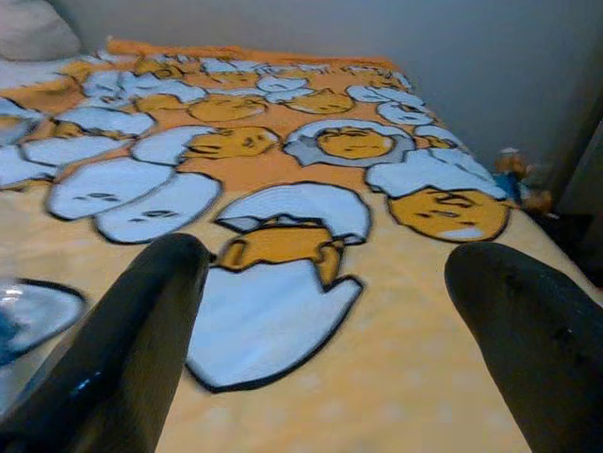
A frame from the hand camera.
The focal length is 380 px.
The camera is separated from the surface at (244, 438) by 19.3 cm.
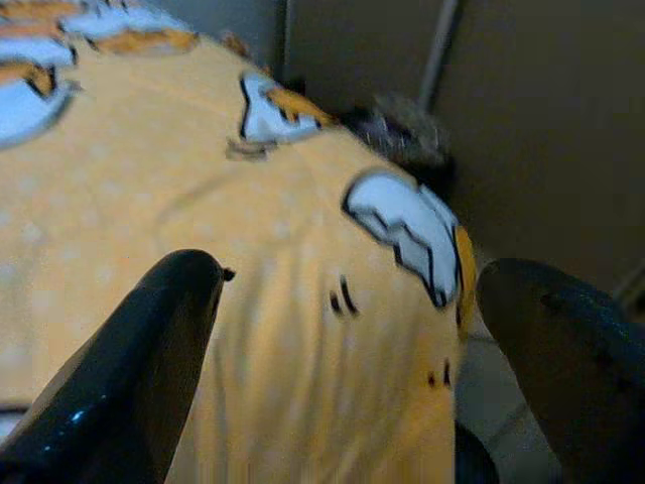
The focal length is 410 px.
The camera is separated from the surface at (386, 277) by 27.8 cm.
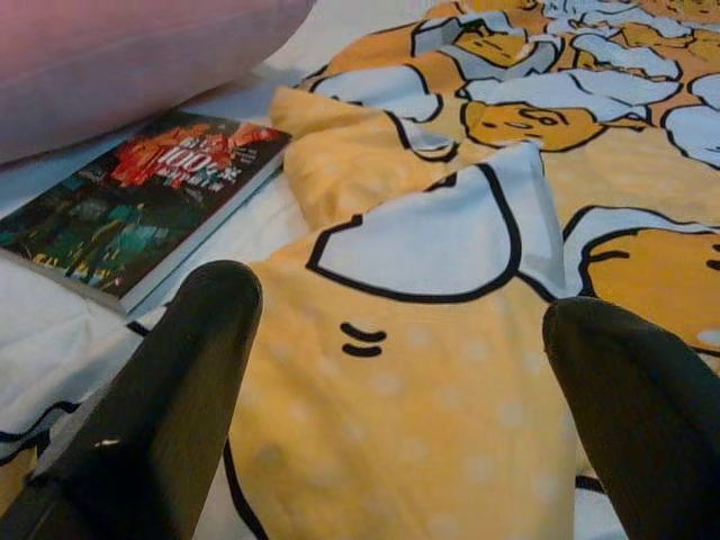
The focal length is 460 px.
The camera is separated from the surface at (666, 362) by 7.0 cm.
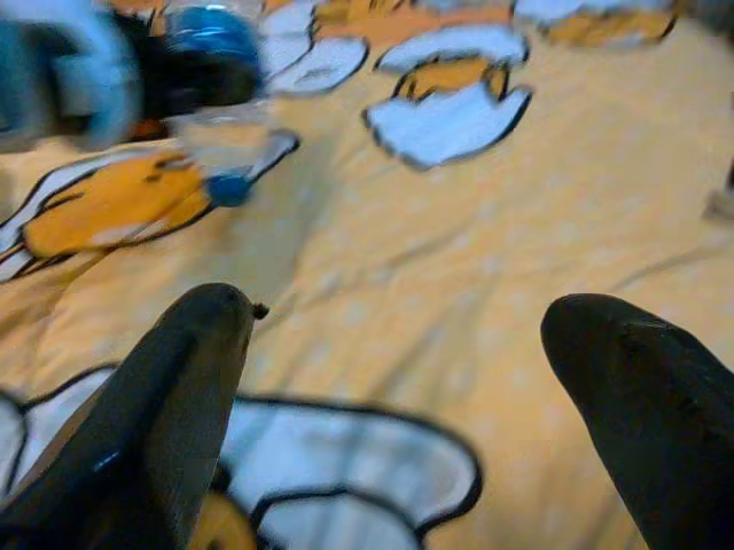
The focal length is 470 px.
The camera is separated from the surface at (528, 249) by 25.9 cm.
